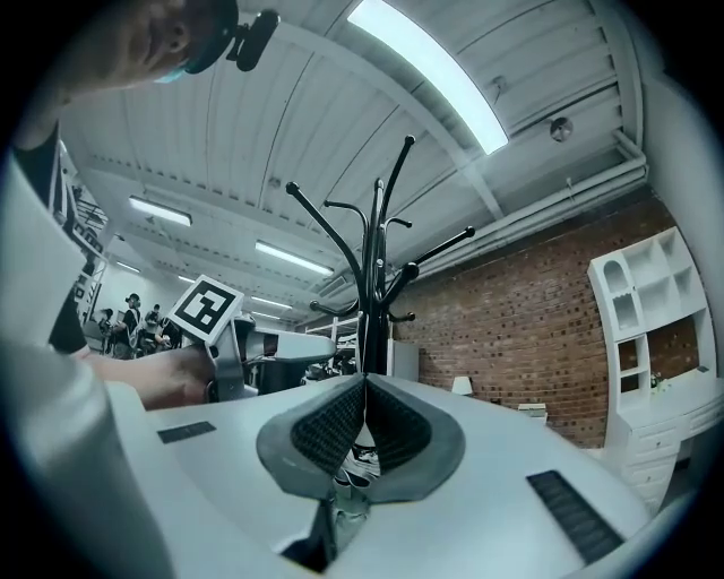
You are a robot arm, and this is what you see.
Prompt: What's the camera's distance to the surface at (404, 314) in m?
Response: Depth: 2.83 metres.

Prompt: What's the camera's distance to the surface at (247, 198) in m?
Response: Depth: 1.83 metres.

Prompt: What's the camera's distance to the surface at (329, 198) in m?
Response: Depth: 1.84 metres.

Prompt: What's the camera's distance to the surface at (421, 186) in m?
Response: Depth: 1.57 metres.

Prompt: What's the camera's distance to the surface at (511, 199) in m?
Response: Depth: 1.46 metres.

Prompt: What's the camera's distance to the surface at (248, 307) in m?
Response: Depth: 4.75 metres.

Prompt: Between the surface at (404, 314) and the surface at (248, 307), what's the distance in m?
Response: They're about 4.71 metres apart.

